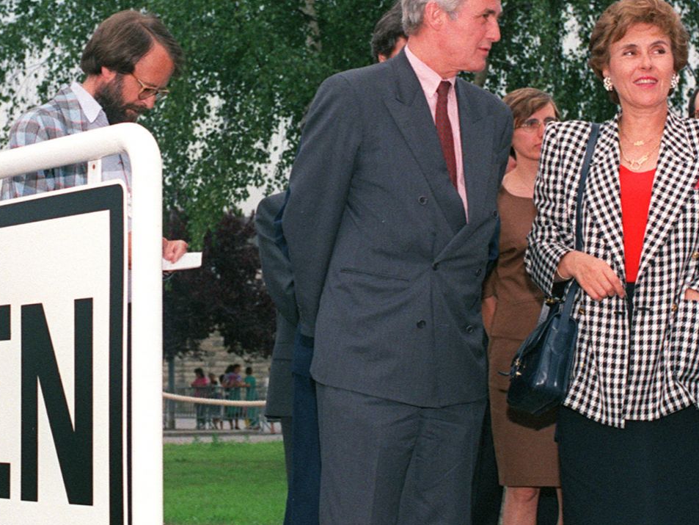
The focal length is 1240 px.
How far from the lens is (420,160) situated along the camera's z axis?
319 centimetres

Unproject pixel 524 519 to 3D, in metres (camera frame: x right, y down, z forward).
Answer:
(0.62, 0.91, 4.41)

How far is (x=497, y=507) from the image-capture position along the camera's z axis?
4613 mm

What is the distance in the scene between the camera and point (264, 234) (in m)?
4.04

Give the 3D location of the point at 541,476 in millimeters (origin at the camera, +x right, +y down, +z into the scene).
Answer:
(657, 731, 4276)

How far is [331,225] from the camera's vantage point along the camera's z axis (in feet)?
10.3

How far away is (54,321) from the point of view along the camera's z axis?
228 cm

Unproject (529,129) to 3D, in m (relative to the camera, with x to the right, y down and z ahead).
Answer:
(0.67, -0.50, 4.68)

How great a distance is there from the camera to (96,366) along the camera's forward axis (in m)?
2.17

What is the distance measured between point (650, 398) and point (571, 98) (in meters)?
15.8

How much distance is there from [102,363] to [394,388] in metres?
1.02

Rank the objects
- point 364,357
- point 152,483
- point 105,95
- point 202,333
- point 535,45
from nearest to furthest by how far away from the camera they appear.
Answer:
1. point 152,483
2. point 364,357
3. point 105,95
4. point 535,45
5. point 202,333

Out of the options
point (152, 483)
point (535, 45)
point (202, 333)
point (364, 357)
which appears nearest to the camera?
point (152, 483)

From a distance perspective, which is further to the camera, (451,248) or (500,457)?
(500,457)

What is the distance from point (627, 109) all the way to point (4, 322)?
1899 mm

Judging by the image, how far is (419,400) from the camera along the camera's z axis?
9.98 feet

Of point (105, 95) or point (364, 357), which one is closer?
point (364, 357)

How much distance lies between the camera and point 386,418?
9.94 feet

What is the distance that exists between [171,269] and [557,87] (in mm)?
16120

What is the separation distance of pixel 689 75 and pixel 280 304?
54.8 feet

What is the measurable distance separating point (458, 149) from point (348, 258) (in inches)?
17.9

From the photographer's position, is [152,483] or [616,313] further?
[616,313]

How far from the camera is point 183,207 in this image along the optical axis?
20455mm
